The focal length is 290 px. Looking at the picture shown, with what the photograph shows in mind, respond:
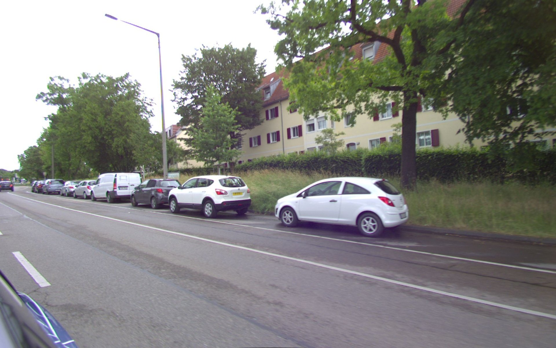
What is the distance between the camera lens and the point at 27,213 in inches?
559

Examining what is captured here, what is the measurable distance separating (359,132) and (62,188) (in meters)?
28.7

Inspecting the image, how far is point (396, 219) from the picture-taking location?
6.89 m

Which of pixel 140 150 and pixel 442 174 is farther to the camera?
pixel 140 150

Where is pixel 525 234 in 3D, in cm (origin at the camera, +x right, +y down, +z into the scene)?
(578, 138, 664)

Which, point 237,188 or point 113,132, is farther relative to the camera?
point 113,132

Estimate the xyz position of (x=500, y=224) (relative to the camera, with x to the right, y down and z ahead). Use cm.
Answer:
(565, 126, 720)

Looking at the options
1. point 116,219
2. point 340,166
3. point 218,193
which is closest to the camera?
point 218,193

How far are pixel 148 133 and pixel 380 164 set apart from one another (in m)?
26.7

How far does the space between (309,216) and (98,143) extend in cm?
3144

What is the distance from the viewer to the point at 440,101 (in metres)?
11.1

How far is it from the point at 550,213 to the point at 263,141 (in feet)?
103

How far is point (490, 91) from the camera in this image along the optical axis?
7.93 m

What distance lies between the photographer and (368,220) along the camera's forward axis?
7.22 meters

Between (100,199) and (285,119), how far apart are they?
839 inches

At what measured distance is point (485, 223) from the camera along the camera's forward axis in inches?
290

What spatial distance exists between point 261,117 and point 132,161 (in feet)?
54.2

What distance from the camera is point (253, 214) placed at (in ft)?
39.9

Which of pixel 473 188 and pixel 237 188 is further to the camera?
pixel 473 188

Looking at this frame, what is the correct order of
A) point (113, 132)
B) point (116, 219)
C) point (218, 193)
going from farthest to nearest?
point (113, 132), point (116, 219), point (218, 193)

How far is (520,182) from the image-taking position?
1170cm

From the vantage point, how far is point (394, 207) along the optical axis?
22.8 ft

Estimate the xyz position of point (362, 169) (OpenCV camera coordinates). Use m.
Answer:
(7.21, -0.26, 23.48)
